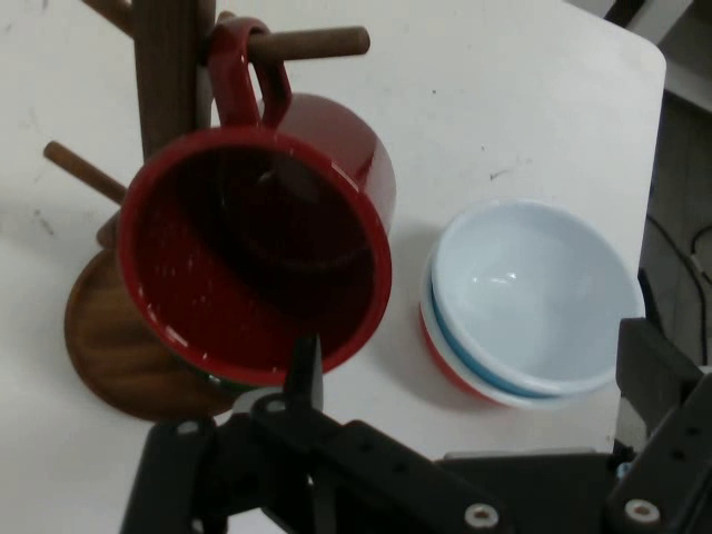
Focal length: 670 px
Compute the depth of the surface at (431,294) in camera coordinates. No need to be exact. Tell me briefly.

Approximately 44cm.

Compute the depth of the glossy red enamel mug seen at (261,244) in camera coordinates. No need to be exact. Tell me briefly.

Approximately 32cm.

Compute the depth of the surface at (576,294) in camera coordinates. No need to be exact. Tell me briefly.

Approximately 47cm.

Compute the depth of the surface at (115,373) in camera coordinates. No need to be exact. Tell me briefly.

Approximately 42cm.

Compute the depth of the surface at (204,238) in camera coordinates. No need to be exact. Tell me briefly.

Approximately 29cm.

